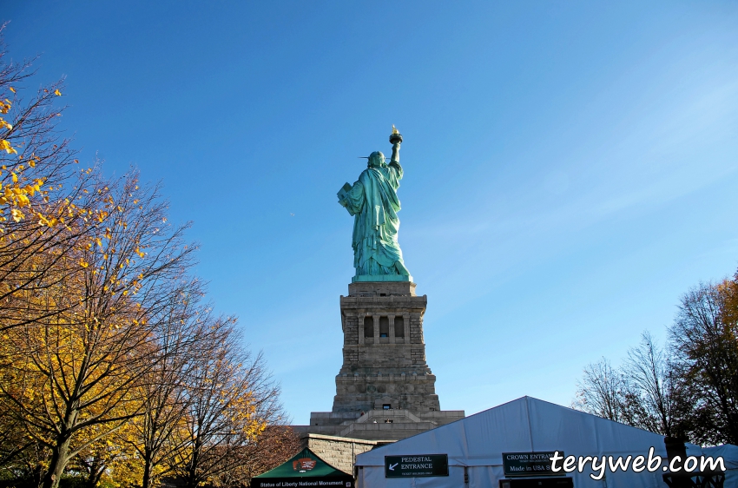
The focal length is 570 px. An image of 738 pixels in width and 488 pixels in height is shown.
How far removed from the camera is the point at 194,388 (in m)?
13.3

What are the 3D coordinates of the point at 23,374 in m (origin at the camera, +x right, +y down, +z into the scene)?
(-8.17, 3.08, 13.37)

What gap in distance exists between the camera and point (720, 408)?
26781 millimetres

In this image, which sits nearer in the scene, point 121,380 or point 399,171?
point 121,380

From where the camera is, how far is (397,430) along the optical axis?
27266 millimetres

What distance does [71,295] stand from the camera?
12.8m

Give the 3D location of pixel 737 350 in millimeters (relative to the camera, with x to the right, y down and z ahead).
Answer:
(17055, 4922, 26203)

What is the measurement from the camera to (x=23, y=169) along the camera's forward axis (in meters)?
10.1

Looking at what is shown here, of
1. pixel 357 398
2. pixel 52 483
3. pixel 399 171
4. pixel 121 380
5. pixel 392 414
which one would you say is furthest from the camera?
pixel 399 171

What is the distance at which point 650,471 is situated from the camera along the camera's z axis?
45.3ft

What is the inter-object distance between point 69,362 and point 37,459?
626cm

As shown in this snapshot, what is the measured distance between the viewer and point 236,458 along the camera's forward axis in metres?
22.0

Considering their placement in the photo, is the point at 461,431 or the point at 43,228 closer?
the point at 43,228

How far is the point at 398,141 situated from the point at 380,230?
10099 millimetres

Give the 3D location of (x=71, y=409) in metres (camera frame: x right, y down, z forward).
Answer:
(-6.24, 3.47, 11.88)

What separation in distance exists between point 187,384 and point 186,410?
1.93m

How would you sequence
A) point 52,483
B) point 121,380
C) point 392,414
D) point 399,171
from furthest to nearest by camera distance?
point 399,171 > point 392,414 > point 121,380 > point 52,483

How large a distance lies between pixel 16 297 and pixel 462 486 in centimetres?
1086

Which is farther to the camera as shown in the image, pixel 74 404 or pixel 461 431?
pixel 461 431

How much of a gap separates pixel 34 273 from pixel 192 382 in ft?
19.0

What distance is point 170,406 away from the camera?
17.4 meters

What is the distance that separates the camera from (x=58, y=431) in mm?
11836

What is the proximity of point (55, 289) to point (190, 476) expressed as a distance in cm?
839
